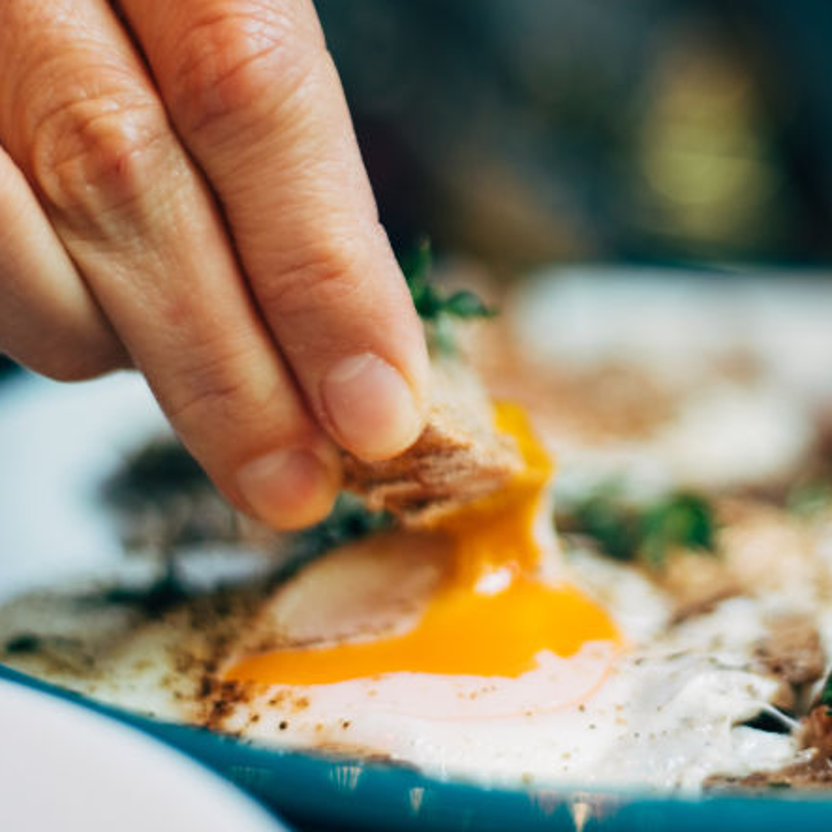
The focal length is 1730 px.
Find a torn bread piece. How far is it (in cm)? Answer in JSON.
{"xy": [444, 453], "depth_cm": 19.9}
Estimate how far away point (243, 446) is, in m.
0.194
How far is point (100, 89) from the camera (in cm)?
18.5
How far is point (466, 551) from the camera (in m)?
0.211
